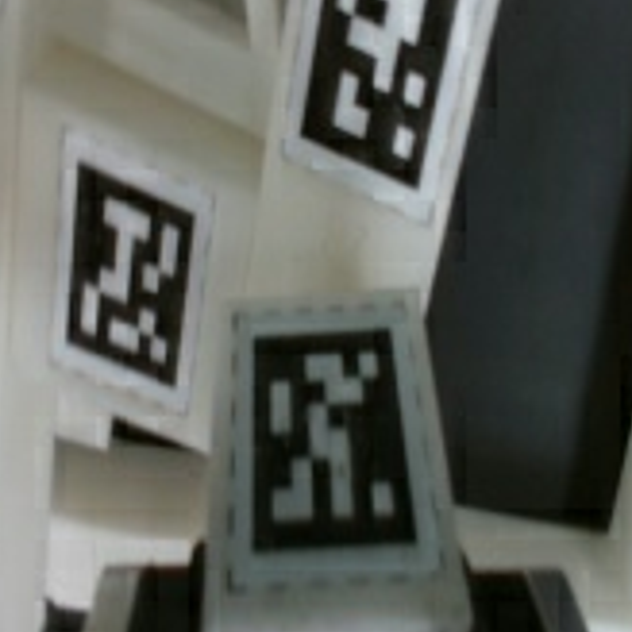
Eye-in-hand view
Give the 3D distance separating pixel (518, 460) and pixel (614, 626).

roughly 4.3 cm

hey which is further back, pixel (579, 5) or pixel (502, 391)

My answer is pixel (502, 391).

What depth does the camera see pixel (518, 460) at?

Depth: 22.8 cm.

